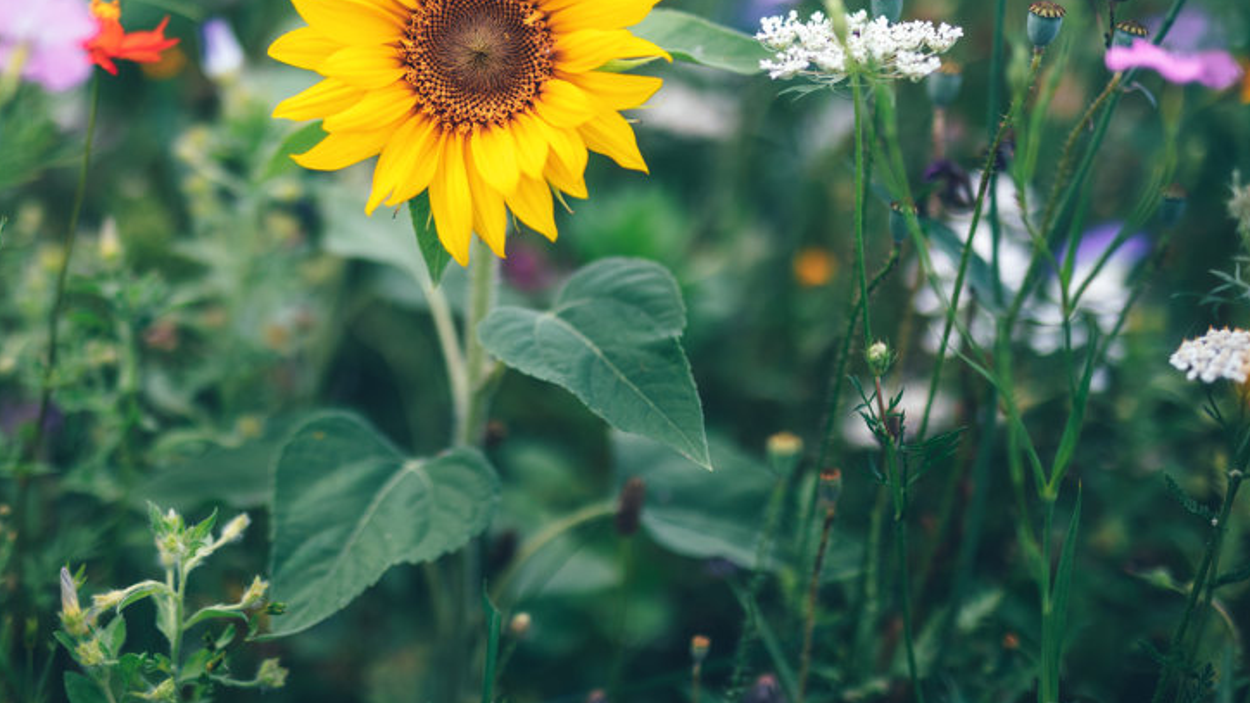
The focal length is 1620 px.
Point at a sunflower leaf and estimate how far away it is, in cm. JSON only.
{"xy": [363, 513], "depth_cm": 51.2}
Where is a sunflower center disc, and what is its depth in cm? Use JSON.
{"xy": [477, 54], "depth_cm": 48.3}
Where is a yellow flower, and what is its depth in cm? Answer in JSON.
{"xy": [473, 54], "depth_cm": 48.3}
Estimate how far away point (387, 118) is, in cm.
47.8
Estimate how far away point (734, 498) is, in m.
0.575
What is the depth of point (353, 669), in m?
0.616
